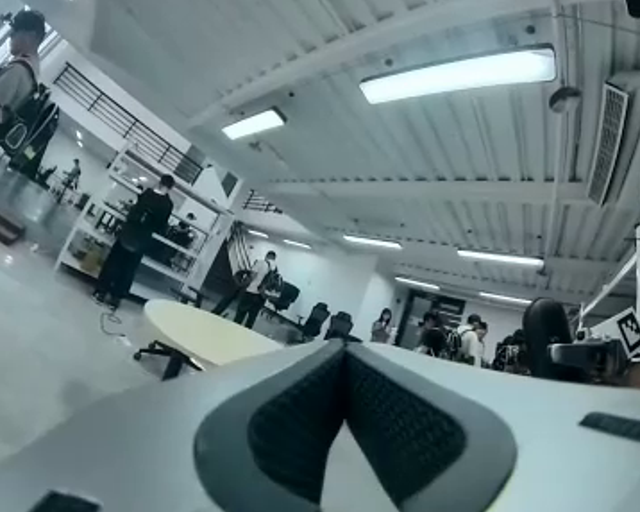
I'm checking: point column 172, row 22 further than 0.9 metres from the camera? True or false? true
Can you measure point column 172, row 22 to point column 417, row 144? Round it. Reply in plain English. Roughly 2.8 metres in a straight line.
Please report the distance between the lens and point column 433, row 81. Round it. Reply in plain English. I'd say 1.3 metres.
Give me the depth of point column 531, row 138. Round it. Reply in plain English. The depth is 1.7 metres.
